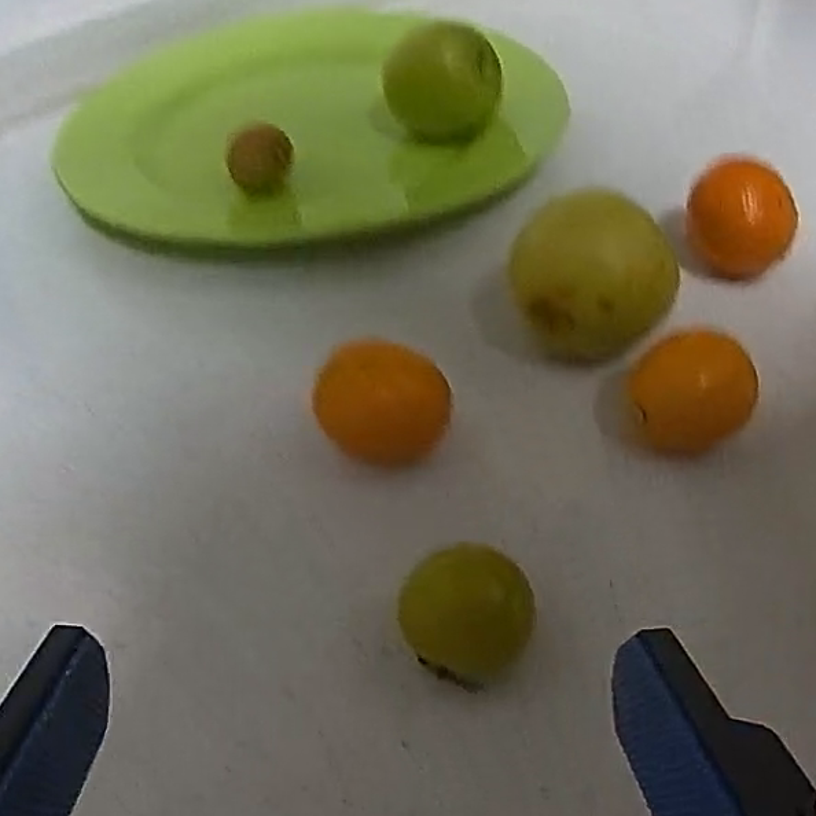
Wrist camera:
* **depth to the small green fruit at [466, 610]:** 16.9 cm
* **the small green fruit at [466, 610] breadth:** 3.0 cm
